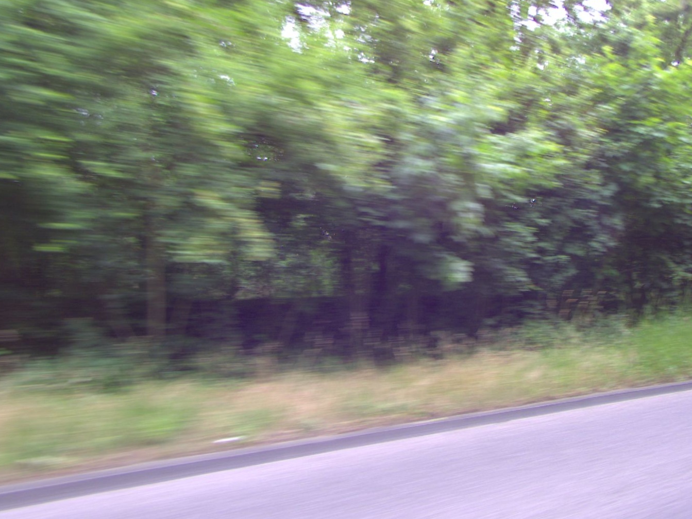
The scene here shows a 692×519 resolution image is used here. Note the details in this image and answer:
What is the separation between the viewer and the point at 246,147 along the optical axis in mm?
6857

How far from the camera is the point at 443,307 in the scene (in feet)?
29.2

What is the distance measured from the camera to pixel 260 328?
807 centimetres

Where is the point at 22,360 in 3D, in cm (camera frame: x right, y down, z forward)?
(-349, 106, 569)

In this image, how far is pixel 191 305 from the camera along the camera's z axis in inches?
300

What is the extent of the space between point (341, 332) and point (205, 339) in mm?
2467

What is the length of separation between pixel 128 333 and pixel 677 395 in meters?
7.25

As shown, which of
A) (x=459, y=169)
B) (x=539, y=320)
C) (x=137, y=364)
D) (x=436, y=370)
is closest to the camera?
(x=459, y=169)

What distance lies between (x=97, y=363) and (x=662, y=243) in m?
11.7

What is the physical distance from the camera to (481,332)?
8809 millimetres

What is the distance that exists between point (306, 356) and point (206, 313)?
1526 millimetres

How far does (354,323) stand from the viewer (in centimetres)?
846

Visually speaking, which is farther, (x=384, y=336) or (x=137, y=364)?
(x=384, y=336)

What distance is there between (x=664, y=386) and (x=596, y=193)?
350 cm

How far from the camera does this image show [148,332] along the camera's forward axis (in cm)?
737

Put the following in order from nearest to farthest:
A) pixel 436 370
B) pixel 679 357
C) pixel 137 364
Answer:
1. pixel 137 364
2. pixel 436 370
3. pixel 679 357

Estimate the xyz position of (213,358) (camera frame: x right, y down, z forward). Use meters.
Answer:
(-1.68, 1.22, 6.57)

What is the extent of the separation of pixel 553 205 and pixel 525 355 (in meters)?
2.49

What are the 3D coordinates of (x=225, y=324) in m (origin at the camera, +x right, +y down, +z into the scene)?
(-1.86, 0.97, 8.01)

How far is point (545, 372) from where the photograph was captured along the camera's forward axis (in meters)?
6.49

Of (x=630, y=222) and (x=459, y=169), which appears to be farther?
(x=630, y=222)

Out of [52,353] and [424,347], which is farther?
[424,347]

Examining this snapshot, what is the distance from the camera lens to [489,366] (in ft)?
21.2
